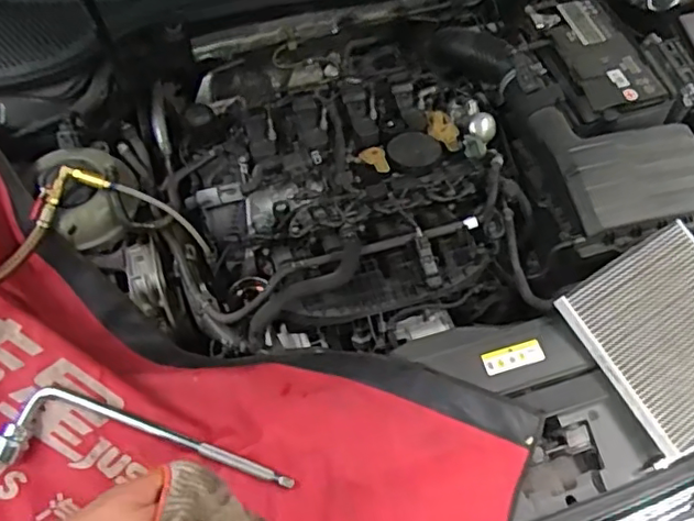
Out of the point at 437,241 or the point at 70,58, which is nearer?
the point at 70,58

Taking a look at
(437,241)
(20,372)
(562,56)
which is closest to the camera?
(20,372)

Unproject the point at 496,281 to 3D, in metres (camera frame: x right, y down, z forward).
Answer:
(0.248, 0.036, 1.053)

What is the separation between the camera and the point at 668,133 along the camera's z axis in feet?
3.352

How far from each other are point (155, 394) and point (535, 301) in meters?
0.551

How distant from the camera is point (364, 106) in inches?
41.06

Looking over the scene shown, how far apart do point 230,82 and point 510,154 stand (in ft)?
1.710

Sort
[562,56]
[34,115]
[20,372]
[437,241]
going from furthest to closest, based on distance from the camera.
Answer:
[562,56]
[437,241]
[34,115]
[20,372]

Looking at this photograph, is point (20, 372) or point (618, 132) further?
point (618, 132)

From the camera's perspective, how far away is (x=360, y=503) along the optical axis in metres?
0.777

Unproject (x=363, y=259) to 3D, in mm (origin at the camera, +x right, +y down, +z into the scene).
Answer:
(25, -1, 938)

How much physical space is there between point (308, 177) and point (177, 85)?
0.367 m

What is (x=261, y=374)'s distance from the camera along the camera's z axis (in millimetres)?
836

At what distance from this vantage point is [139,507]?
0.527 metres

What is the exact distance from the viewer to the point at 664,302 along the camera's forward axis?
0.880m

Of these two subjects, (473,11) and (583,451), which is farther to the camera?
(473,11)

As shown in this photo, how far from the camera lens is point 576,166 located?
96.9cm

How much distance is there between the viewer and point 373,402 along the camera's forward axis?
820 millimetres

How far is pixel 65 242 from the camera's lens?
2.755 feet

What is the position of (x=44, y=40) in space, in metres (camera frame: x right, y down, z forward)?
(-0.384, -0.281, 0.843)

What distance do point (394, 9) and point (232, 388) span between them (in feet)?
2.273

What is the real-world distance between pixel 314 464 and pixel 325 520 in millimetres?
65

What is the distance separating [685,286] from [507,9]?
0.625 metres
